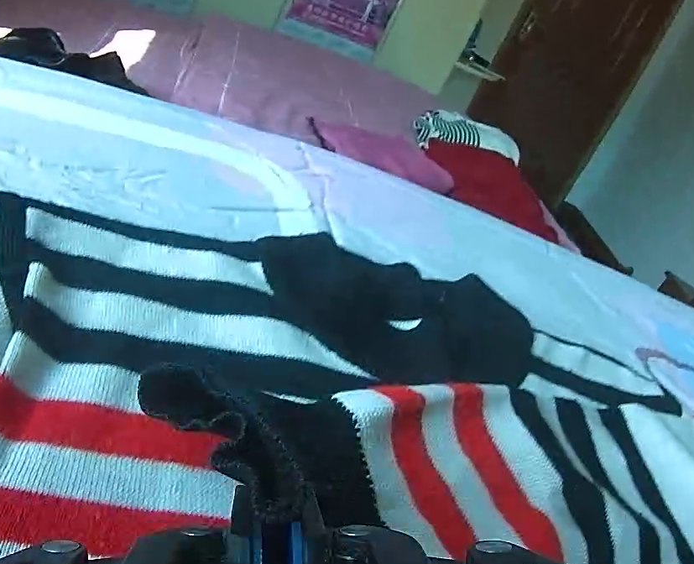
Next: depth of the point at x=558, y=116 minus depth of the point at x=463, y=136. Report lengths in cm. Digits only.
174
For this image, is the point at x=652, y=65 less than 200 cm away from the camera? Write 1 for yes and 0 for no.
0
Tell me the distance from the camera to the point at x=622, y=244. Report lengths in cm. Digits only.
313
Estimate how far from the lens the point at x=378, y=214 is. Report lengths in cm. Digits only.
39
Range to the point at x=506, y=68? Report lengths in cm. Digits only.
304
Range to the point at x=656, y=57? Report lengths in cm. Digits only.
306
